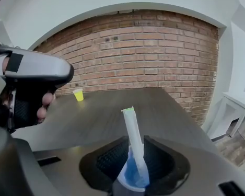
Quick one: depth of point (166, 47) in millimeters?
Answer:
~517 millimetres
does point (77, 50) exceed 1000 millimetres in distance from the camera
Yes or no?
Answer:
no
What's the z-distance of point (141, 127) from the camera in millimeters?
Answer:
~270 millimetres
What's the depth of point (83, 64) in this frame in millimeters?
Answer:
~681 millimetres
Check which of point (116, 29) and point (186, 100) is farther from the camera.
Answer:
point (186, 100)
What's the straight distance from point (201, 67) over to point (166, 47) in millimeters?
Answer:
~419 millimetres
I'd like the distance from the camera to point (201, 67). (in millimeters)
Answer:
~506 millimetres
